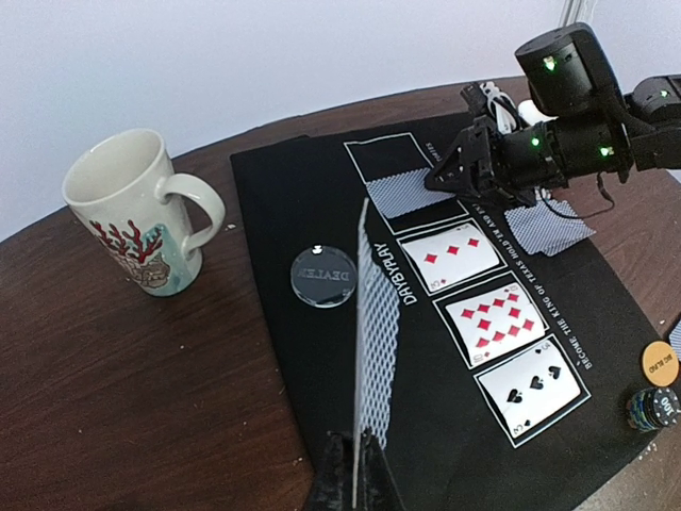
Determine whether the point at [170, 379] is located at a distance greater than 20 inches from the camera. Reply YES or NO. NO
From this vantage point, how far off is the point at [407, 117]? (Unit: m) It's about 0.506 meters away.
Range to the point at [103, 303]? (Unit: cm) The camera is 30.8 centimeters from the point at [103, 303].
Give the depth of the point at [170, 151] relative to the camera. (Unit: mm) Roughly 451 millimeters from the viewpoint.
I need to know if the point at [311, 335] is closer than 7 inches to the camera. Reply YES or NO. NO
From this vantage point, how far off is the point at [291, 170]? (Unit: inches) 15.8 inches from the camera.
